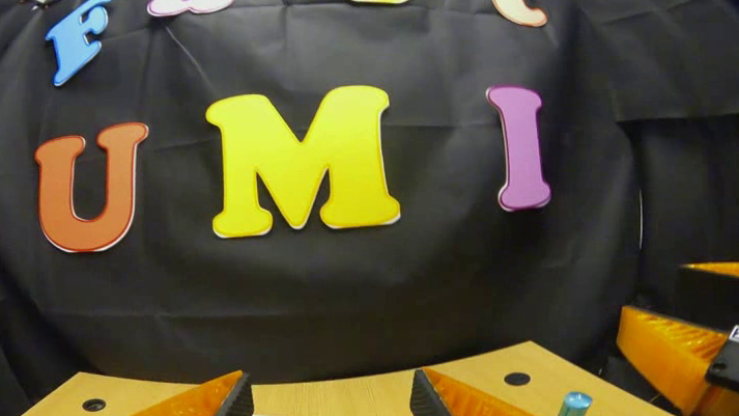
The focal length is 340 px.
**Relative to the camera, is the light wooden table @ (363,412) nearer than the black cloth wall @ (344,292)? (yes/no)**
Yes

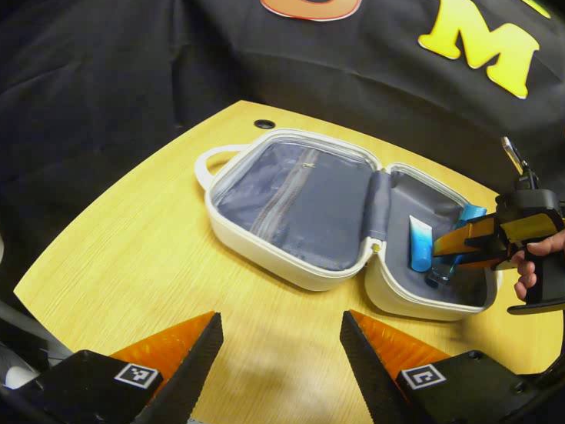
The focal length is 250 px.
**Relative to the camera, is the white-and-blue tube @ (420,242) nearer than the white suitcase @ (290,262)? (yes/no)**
No

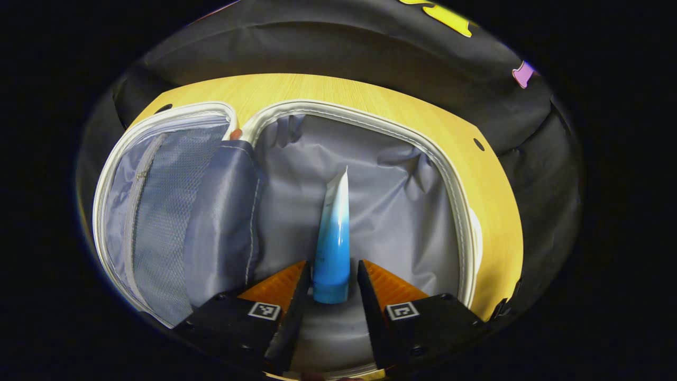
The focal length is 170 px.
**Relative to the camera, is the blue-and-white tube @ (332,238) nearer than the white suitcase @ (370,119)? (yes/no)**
Yes

